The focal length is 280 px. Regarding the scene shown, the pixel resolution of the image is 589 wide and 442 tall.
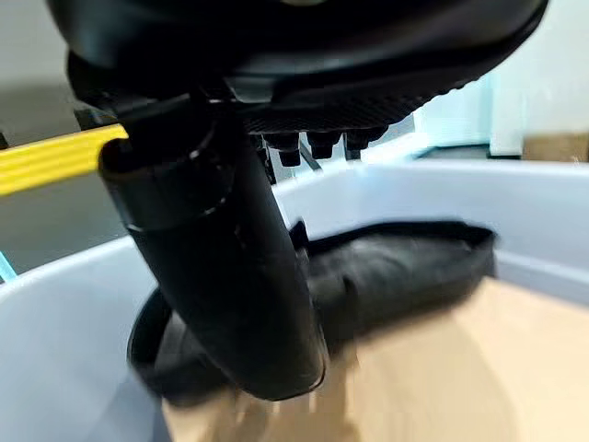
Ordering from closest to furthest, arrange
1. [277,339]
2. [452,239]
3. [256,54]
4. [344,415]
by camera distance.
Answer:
[256,54] < [277,339] < [344,415] < [452,239]

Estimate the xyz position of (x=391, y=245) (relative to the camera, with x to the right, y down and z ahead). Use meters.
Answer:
(0.081, 0.015, 0.230)

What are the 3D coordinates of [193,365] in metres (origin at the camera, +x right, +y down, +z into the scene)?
(-0.049, 0.068, 0.137)

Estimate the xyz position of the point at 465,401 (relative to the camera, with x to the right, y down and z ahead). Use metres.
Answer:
(0.079, 0.080, 0.128)

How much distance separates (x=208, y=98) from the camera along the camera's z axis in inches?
2.11

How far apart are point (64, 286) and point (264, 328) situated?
0.736ft

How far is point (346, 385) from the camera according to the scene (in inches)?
5.79

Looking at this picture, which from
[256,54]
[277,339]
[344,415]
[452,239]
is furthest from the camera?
[452,239]

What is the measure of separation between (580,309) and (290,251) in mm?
178

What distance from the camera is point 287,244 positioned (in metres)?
0.07

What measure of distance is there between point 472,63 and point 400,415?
14.3cm

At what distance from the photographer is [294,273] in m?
0.07

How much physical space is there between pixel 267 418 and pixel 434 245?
16.9cm

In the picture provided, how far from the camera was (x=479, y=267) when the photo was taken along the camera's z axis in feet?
0.59

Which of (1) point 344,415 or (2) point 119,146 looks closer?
(2) point 119,146

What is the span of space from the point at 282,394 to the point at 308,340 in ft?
0.07

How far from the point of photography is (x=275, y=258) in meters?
0.06

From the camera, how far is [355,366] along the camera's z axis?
6.09 inches

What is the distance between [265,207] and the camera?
6.1 cm

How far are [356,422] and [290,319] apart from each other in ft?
0.32

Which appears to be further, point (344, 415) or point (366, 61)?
point (344, 415)

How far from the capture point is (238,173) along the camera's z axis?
5.5 cm

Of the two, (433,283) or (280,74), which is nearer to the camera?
(280,74)
